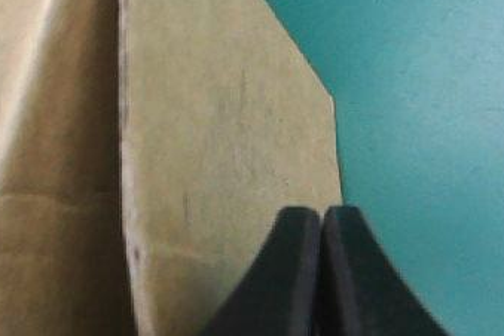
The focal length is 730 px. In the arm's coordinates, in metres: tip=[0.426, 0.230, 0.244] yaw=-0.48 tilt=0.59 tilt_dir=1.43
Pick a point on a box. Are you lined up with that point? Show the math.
Box: at (82, 30)
Going straight down, the gripper lands at: (399, 232)
Offset right in the picture ≈ -0.027 m
Offset up in the picture ≈ 0.032 m
Picture right, in the arm's axes = (cos(yaw), sin(yaw)) = (cos(-0.48), sin(-0.48)) = (0.887, -0.462)
Picture up, in the arm's axes = (-sin(yaw), cos(yaw)) = (0.462, 0.887)
Move = offset right × picture right + offset up × picture up = -0.027 × (0.887, -0.462) + 0.032 × (0.462, 0.887) = (-0.009, 0.041) m
Goal = tip + move = (0.426, 0.230) + (-0.009, 0.041) = (0.417, 0.271) m
Distance to move = √((-0.009)² + 0.041²) = 0.042 m
Lined up (within 0.02 m)? 0.042 ≥ 0.02, so no
